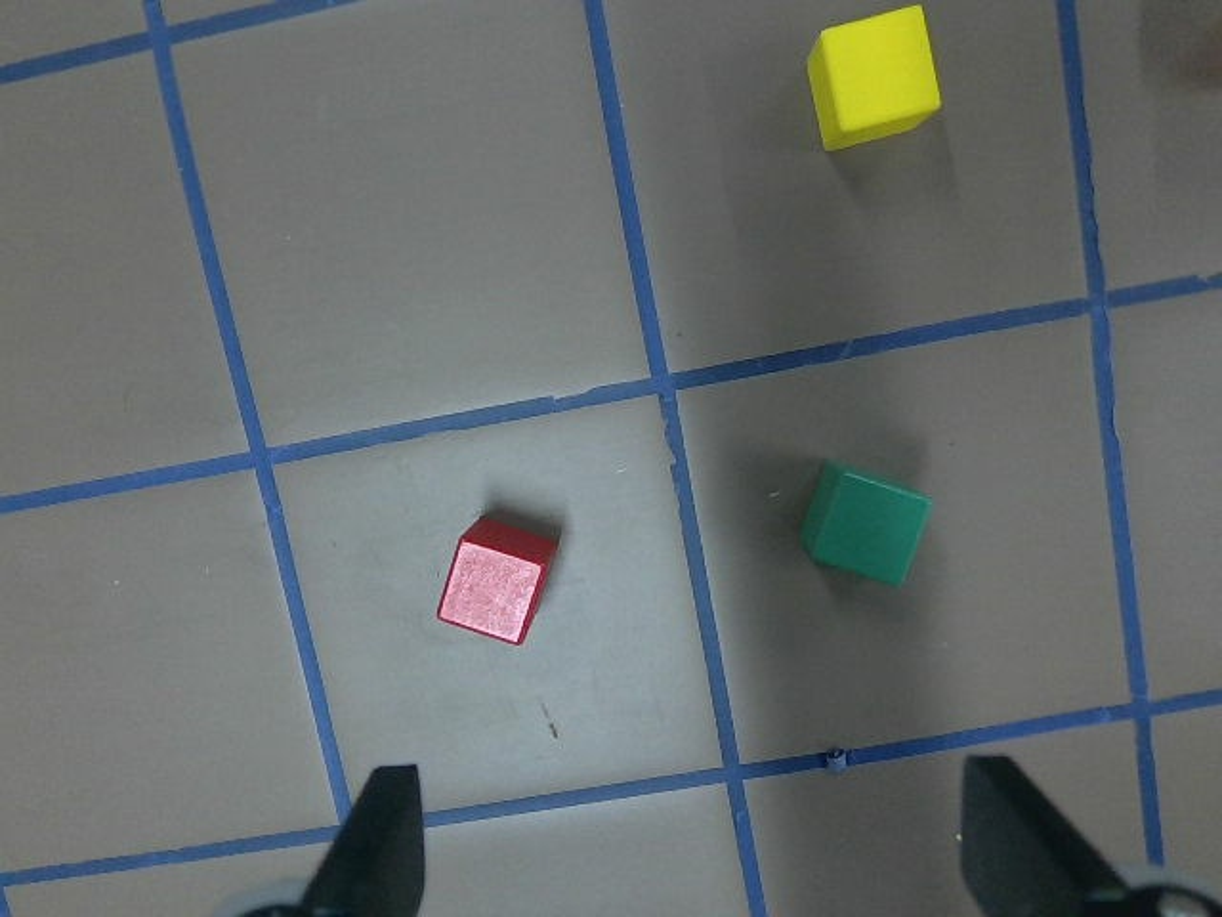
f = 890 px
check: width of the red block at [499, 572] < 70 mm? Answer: yes
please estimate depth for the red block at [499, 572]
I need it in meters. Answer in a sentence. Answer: The depth of the red block at [499, 572] is 0.47 m.
